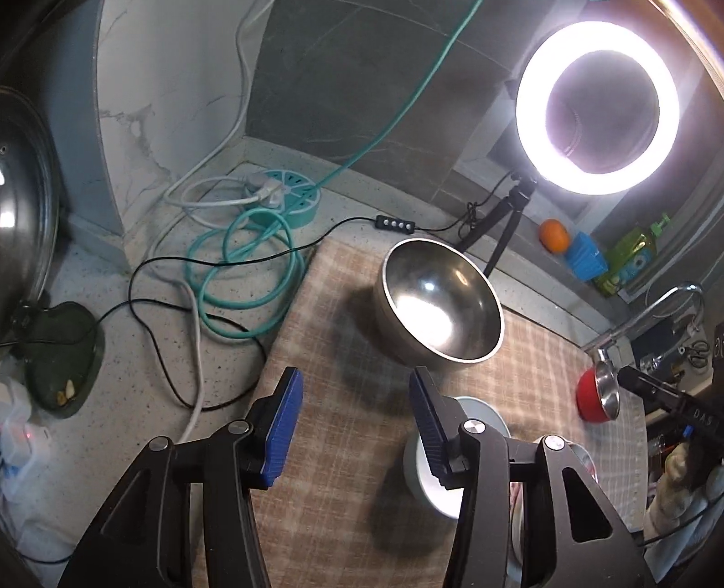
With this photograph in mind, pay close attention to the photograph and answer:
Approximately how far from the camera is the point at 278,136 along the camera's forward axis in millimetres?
415

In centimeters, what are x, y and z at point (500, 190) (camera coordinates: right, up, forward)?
(29.6, 22.2, 51.9)

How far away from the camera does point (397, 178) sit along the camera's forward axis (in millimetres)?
443

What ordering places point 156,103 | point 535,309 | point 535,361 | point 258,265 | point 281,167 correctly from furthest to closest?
point 535,309 > point 281,167 > point 535,361 > point 258,265 > point 156,103

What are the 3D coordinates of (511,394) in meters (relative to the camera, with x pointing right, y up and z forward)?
(0.197, -0.130, 0.313)

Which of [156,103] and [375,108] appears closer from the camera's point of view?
[156,103]

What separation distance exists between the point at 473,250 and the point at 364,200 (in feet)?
0.738

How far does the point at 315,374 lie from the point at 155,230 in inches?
10.47

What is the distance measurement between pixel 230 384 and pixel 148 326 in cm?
11.5

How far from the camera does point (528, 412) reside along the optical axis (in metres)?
0.304

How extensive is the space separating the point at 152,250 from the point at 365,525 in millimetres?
376

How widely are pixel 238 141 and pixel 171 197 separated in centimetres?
17.7

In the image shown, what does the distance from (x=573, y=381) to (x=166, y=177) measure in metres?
0.703

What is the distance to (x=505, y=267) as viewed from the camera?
51.1cm

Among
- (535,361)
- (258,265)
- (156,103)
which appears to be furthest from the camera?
(535,361)

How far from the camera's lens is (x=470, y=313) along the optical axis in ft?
1.000

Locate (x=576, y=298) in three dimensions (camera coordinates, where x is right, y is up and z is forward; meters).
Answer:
(0.510, -0.008, 0.524)

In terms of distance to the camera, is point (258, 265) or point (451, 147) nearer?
point (258, 265)

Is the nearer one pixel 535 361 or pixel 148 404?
pixel 148 404

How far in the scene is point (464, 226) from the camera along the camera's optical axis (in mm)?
451

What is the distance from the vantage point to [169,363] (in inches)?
8.89

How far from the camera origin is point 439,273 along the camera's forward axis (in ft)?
1.027

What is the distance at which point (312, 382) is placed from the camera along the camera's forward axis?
24.1 centimetres
